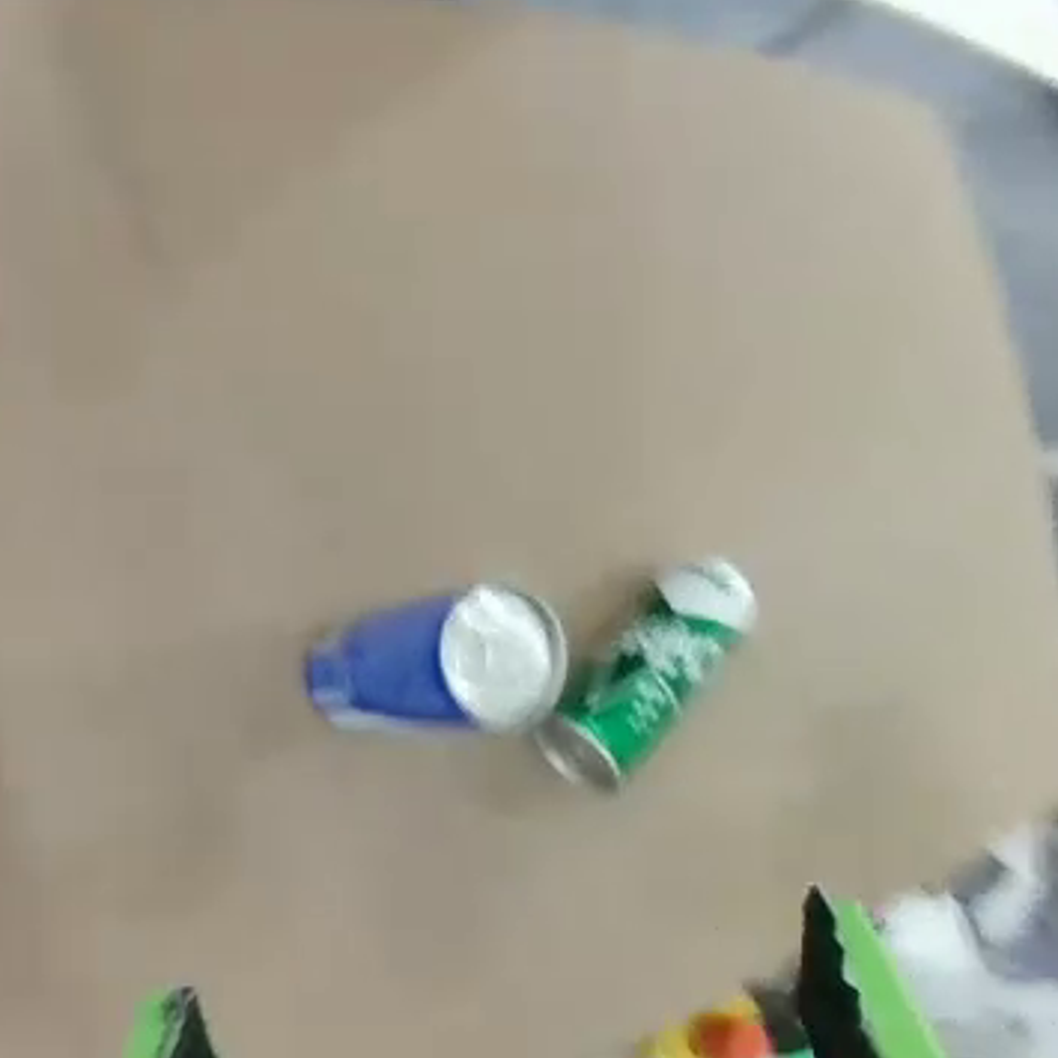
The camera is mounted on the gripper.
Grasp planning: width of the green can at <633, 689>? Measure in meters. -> 0.05 m.
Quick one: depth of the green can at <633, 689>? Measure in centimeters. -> 52 cm.
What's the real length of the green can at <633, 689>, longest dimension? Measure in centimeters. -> 14 cm.
